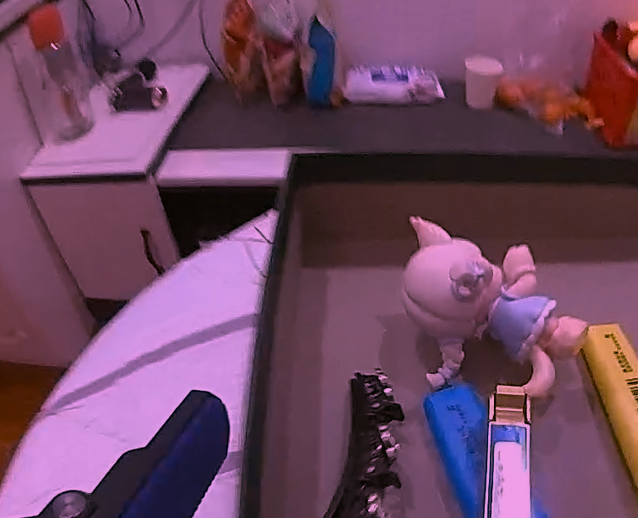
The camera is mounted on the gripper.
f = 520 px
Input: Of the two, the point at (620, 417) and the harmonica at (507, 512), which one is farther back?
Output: The farther one is the point at (620, 417).
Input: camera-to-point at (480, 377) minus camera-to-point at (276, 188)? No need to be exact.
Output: Depth difference is -27 inches.
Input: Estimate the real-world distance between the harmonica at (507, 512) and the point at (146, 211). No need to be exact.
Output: I'd say 35 inches.
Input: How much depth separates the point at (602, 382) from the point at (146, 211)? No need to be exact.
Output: Roughly 29 inches farther from the camera.
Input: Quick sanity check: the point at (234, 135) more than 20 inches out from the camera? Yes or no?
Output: yes
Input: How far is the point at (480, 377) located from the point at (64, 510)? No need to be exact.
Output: 7 inches or so.
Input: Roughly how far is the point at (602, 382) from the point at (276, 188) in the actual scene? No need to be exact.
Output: About 29 inches, straight-line.
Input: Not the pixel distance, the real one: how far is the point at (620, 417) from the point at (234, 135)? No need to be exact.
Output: It's about 35 inches.
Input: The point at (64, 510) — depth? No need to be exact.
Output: 3 inches, roughly.
